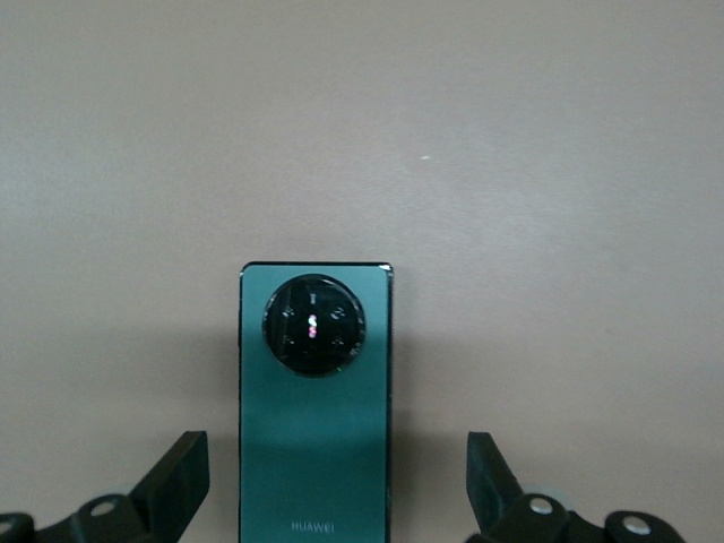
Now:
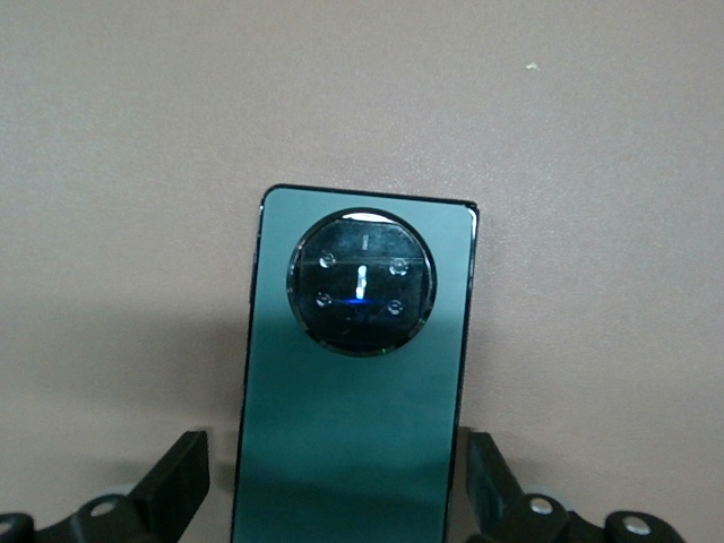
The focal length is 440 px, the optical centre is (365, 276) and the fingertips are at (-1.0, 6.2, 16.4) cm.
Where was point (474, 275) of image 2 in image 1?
[393, 312]
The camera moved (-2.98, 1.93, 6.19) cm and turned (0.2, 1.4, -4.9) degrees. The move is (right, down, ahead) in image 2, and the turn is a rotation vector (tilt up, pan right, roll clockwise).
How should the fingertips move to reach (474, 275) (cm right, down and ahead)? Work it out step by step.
In image 1: (393, 312)
Lens distortion: small
Without the rotation = (393, 312) rotated by (-0.2, -1.4, 4.9) degrees = (379, 315)
Parallax in x = 379 - 474 = -95 px
Pixels from centre = 379 - 365 = 14 px
Depth = (focal length * move right - pixels from centre * move ahead) / parallax = (440 * (-2.98) - 14 * 6.19) / (-95) = (-1311.2 - 86.66) / (-95) = -1397.86 / (-95) = 14.7 cm
Right of the camera = (x - centre x) * depth / focal length = (474 - 365) * 14.7 / 440 = 3.6 cm
Down from the camera = (y - centre y) * depth / focal length = (275 - 276) * 14.7 / 440 = 0.0 cm
From the fingertips = (right, down, depth) - fingertips = (3.6, 0.0, 14.7) - (-1.0, 6.2, 16.4) = (4.6, -6.2, -1.7) cm
Between the fingers? no
